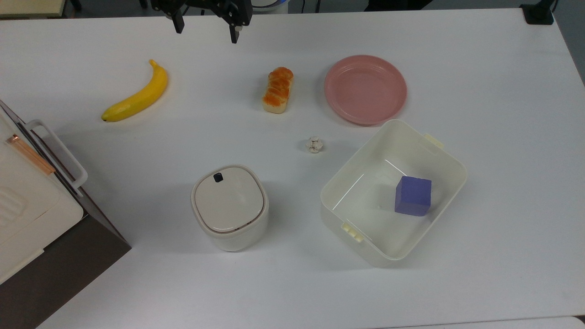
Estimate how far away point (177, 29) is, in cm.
65.5
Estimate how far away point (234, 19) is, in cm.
61.3
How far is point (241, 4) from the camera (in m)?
0.58
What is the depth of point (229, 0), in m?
0.61
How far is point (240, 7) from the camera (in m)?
0.58
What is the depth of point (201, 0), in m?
0.58
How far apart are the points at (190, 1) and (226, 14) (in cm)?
5.4
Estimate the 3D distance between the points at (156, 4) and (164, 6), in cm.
1.2
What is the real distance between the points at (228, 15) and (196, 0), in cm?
4.9
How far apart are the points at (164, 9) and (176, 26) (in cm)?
3.2
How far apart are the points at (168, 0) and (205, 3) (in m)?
0.08
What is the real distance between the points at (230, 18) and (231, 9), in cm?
1.9
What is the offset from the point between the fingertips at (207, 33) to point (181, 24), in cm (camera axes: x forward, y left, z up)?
-0.6, 4.2, 1.3
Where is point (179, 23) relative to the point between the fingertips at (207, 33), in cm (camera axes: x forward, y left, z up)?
-1.2, 4.3, 1.2
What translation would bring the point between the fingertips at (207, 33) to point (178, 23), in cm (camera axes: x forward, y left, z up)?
-1.5, 4.3, 1.2
